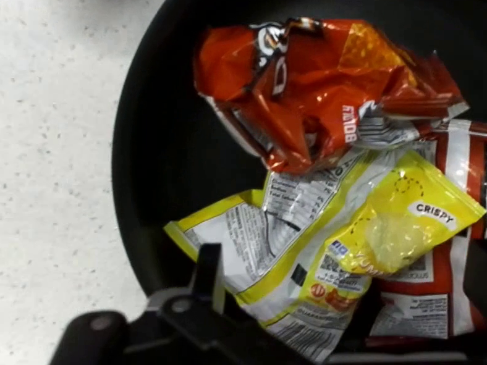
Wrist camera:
object length the crumpled red bag at x=317, y=83: 11.9 cm
the yellow bag at x=355, y=238 camera distance: 24.8 cm
distance camera to the crumpled red bag at x=317, y=83: 21.0 cm
width across the crumpled red bag at x=317, y=83: 6.4 cm
